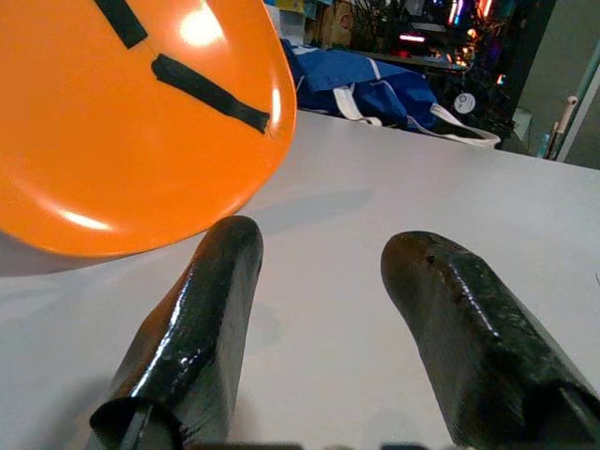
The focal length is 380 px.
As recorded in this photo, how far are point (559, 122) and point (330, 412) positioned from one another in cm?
115.8

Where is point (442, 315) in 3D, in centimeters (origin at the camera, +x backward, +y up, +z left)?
(-7.5, -1.9, -2.8)

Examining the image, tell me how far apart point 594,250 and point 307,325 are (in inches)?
10.70

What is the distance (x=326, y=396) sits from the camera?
15.0cm

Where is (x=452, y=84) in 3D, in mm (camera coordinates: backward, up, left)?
(-930, 331, -374)

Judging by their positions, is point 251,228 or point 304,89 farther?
point 304,89

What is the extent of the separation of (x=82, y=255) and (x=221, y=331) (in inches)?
6.98

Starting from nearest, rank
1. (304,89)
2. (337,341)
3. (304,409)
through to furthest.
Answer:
(304,409) → (337,341) → (304,89)

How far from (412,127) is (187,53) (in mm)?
648

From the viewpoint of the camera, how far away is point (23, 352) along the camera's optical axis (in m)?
0.155

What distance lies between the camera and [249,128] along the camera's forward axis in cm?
30.0

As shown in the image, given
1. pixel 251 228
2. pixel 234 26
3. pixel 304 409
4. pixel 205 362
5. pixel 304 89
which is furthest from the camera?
pixel 304 89

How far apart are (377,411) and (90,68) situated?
0.231 metres

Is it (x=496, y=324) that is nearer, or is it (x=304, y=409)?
(x=496, y=324)

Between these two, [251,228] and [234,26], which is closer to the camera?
[251,228]

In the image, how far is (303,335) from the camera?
0.588 feet

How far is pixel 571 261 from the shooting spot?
11.41 inches

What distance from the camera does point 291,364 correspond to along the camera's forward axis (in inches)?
6.43

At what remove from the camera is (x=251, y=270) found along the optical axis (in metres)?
0.093

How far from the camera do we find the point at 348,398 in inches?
5.87

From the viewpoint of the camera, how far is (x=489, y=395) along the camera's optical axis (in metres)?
0.061

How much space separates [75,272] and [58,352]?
0.201 feet

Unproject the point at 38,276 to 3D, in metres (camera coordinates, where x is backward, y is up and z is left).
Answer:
(-0.200, -0.030, 0.138)
